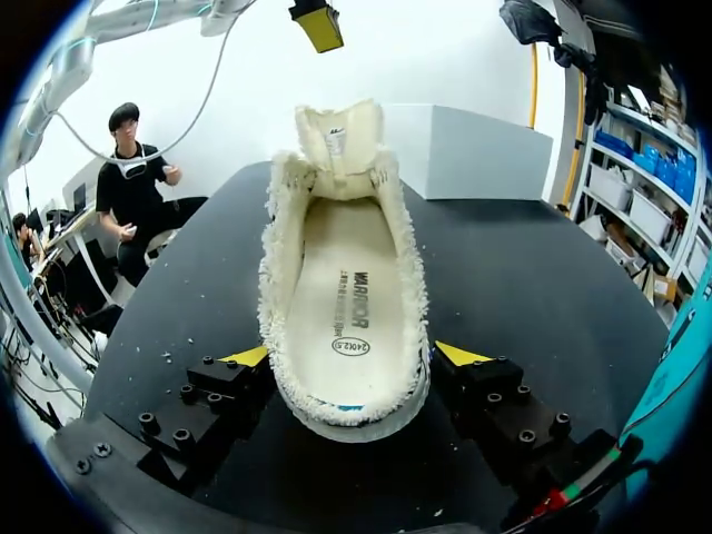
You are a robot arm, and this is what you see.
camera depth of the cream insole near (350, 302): 4.5 inches
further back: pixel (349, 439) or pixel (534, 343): Pixel (534, 343)
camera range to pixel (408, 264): 4.1 inches
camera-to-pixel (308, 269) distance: 5.0 inches
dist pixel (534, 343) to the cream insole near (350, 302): 5.5 inches
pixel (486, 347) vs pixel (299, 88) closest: Pixel (486, 347)
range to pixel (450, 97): 41.8 inches
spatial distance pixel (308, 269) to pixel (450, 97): 58.5 inches
